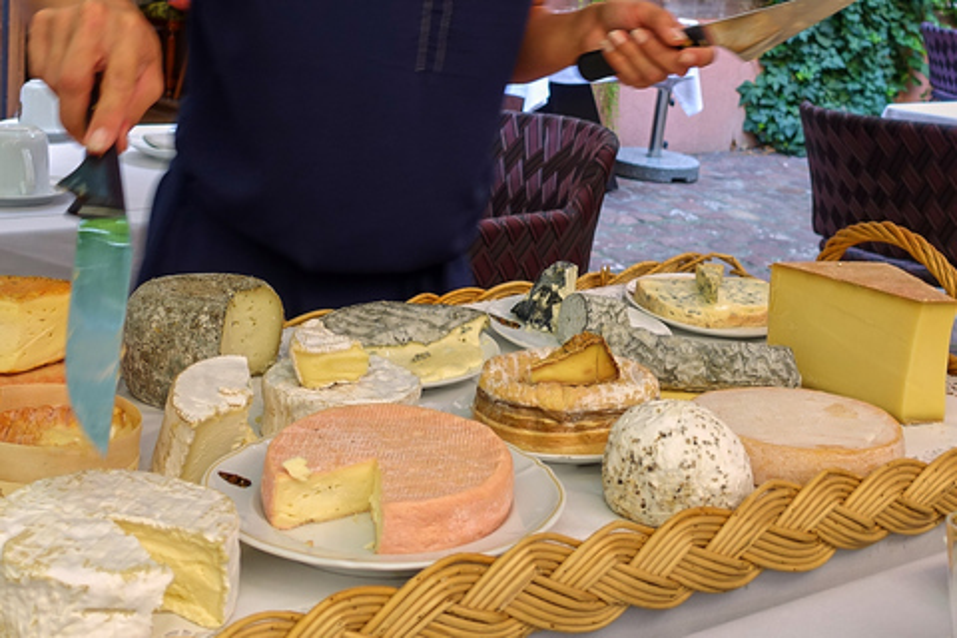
* **the herb-crusted round cheese near (x=196, y=327) to the white ceramic plate near (x=359, y=527) straight line:** 1.0 ft
* **distant one of the herb-crusted round cheese near (x=196, y=327), the cheese knife near (x=98, y=290):** the herb-crusted round cheese
* **camera range to point (x=140, y=515):** 3.7 ft
* **measured depth of the white ceramic plate near (x=359, y=527):** 4.2 ft
